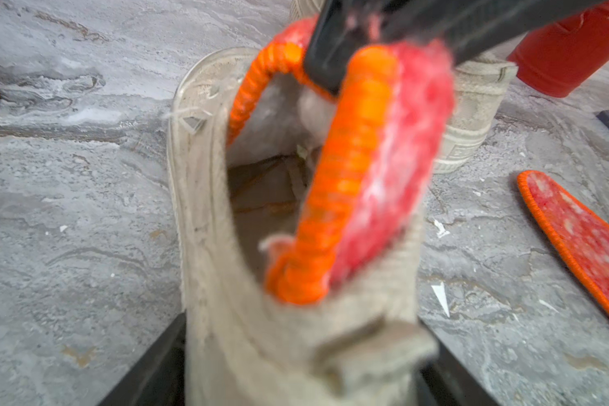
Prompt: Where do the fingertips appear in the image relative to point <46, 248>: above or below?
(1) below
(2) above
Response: (1)

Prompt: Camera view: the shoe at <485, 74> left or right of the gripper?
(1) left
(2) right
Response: (2)

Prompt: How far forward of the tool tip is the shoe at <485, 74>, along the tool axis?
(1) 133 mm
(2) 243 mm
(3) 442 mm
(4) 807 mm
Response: (1)

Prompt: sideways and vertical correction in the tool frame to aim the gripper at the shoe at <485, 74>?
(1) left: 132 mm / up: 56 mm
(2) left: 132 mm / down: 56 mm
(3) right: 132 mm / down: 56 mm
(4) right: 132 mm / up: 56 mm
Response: (4)

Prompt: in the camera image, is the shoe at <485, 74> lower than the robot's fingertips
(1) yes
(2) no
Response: (2)

